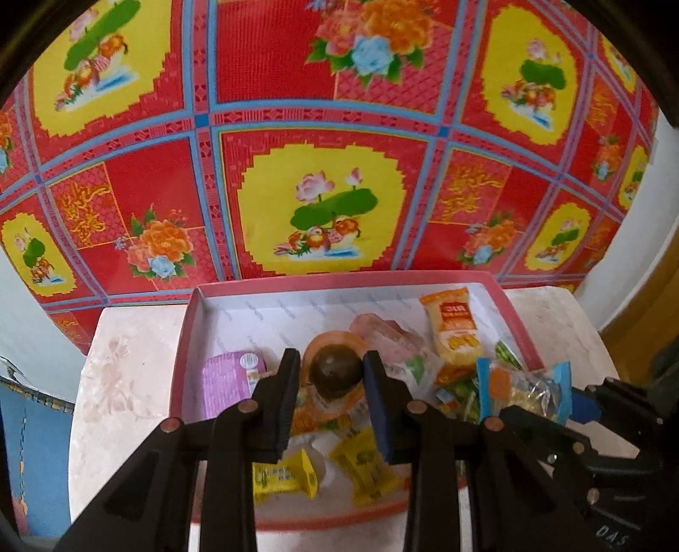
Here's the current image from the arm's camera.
How far away does the pink-rimmed box near x=192, y=339 sit from the point where this was shot?
A: 59 cm
B: 32 cm
C: 9 cm
D: 17 cm
D
Estimate the camera's range to the surface at x=295, y=334.
A: 6 cm
B: 20 cm
C: 3 cm
D: 11 cm
B
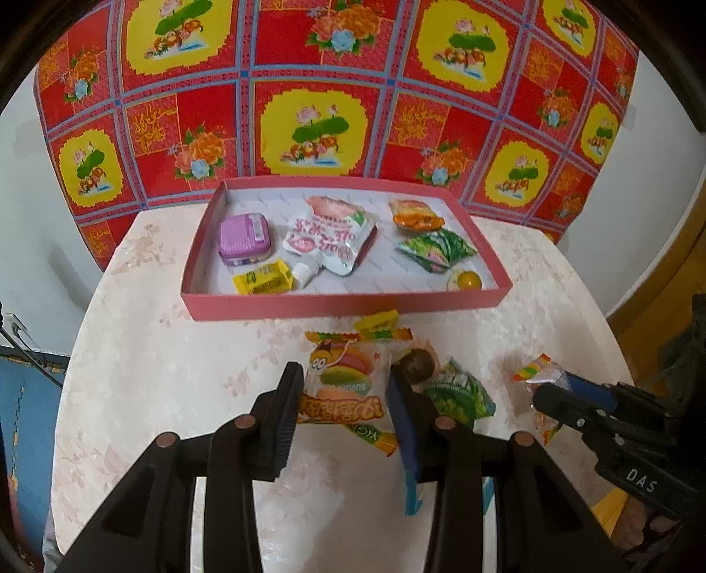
How far away does the pale marble-patterned table near x=154, y=375 sit from the point where this was shot?
A: 40 cm
B: 25 cm
C: 66 cm
D: 15 cm
D
Estimate the camera's range to the wrapper near x=419, y=366.
A: 18 cm
B: 4 cm
C: 8 cm
A
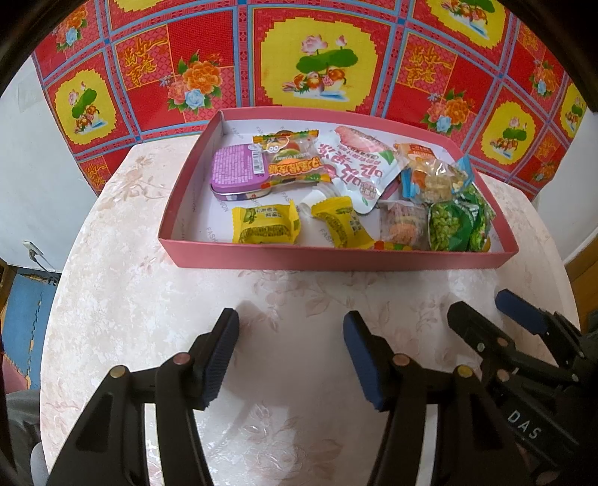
How far away does the surface at x=243, y=198 sit from the point where this was shot?
A: 10 cm
B: 27 cm
C: 6 cm
D: 17 cm
D
Estimate the camera's range to the surface at x=378, y=262.
A: 13 cm
B: 26 cm
A
